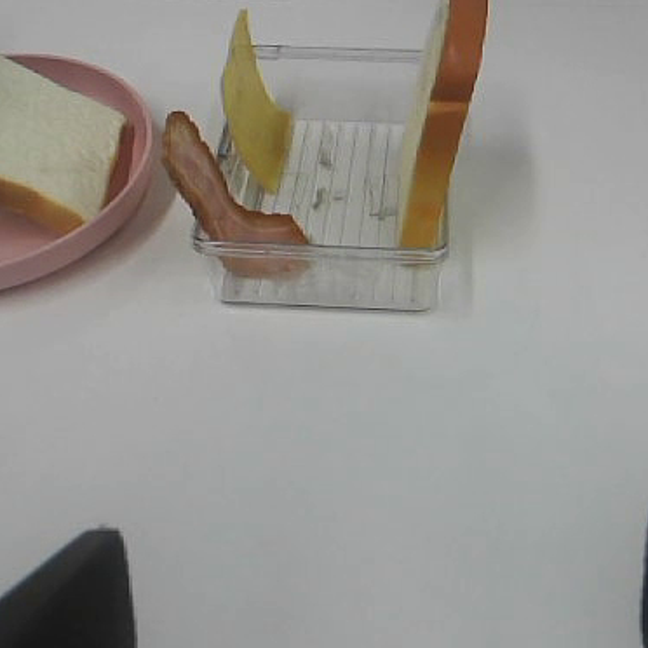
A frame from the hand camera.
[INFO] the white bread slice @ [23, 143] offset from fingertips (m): 0.185 left; 0.007 up; 0.396 forward
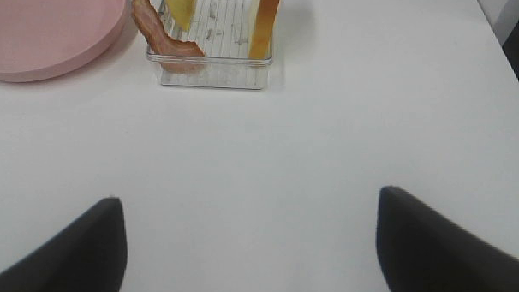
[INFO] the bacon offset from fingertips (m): 0.092 left; 0.003 up; 0.342 forward
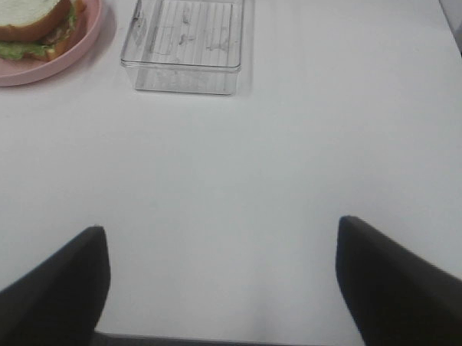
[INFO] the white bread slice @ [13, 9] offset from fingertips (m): 0.225 left; 0.063 up; 0.374 forward
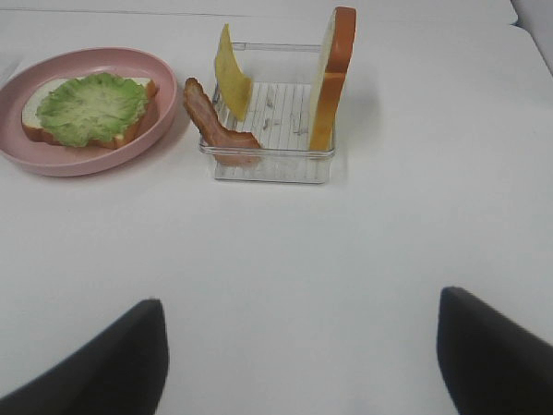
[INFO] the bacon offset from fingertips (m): 0.085 left; 0.005 up; 0.343 forward
